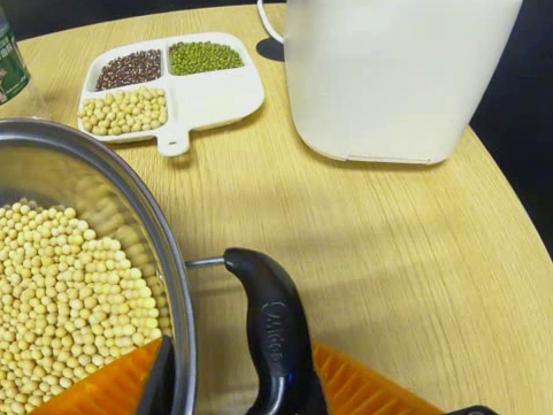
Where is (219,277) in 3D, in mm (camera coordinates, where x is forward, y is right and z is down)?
(225, -34, 48)

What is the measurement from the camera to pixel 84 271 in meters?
0.19

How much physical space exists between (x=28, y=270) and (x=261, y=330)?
0.15 meters

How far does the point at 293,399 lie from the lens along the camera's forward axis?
0.11 meters

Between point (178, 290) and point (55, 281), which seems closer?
point (178, 290)

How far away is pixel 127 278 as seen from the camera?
0.614 ft

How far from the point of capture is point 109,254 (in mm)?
195

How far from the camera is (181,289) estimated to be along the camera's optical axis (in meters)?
0.12

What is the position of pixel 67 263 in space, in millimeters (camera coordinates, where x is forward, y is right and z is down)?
(192, -119, 37)

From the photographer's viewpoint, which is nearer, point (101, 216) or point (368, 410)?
point (368, 410)

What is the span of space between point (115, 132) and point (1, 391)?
9.12 inches

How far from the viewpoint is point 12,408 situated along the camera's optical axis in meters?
0.14

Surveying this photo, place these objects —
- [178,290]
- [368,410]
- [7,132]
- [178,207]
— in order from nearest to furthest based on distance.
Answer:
1. [368,410]
2. [178,290]
3. [7,132]
4. [178,207]

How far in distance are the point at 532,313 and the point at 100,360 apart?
289 mm

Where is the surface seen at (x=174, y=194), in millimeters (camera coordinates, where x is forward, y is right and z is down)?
(265, -73, -11)

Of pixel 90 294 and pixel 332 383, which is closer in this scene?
pixel 332 383

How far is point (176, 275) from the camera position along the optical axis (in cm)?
12.6

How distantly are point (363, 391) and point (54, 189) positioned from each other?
20.0cm

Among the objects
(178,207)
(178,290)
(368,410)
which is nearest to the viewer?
(368,410)

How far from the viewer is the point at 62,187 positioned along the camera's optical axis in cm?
19.4

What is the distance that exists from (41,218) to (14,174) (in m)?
0.04

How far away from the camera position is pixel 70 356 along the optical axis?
0.526ft

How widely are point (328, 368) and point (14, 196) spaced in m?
0.22
